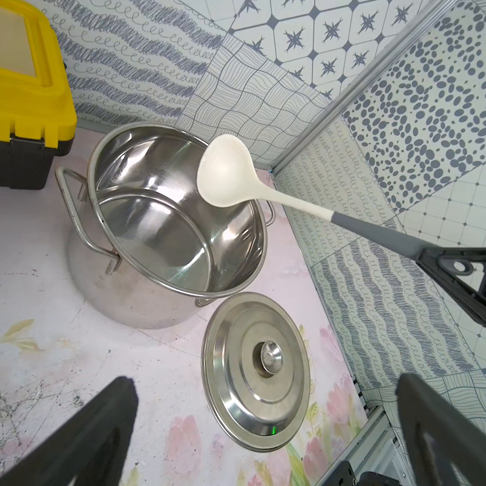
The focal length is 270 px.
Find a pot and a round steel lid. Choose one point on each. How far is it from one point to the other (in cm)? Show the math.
Pot: pixel (163, 253), depth ≈ 50.8 cm
Round steel lid: pixel (256, 359), depth ≈ 52.0 cm
Difference in the image plane ≈ 25.6 cm
Depth difference = 52.0 - 50.8 = 1.2 cm
Total distance = sqrt(difference in the image plane^2 + depth difference^2) = sqrt(25.6^2 + 1.2^2) = 25.6 cm
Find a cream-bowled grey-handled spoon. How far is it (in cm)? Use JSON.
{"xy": [228, 182], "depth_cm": 30.1}
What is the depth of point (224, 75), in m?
0.580
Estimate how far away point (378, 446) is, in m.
0.639
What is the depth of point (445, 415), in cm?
7.4
